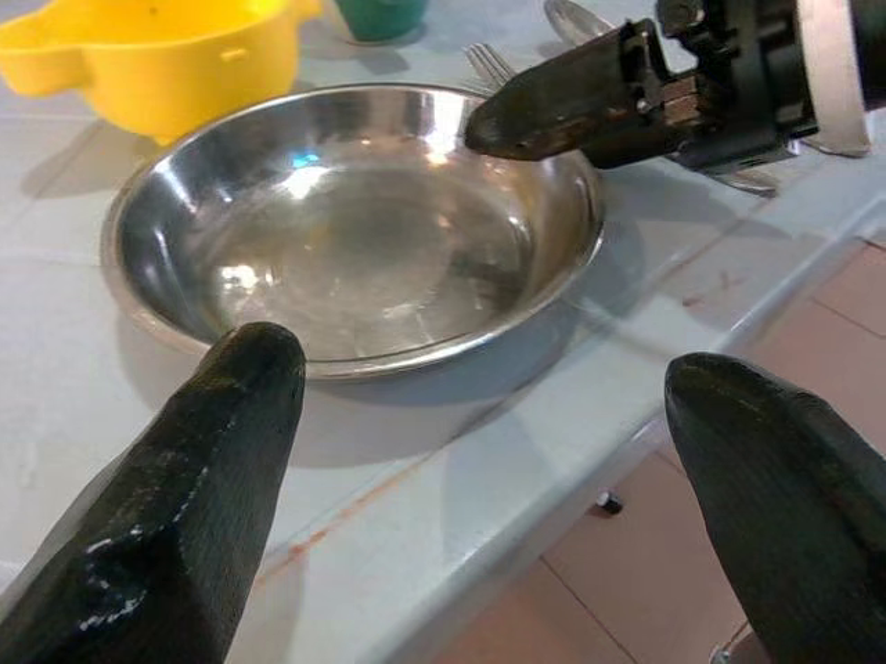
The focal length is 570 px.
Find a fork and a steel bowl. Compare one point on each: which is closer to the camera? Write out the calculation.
Fork: pixel (493, 69), depth ≈ 30.7 cm
Steel bowl: pixel (334, 213), depth ≈ 22.8 cm
Compare the depths: 22.8 < 30.7
Closer: steel bowl
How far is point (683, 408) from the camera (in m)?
0.094
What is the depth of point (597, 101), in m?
0.169
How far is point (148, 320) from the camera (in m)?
0.154
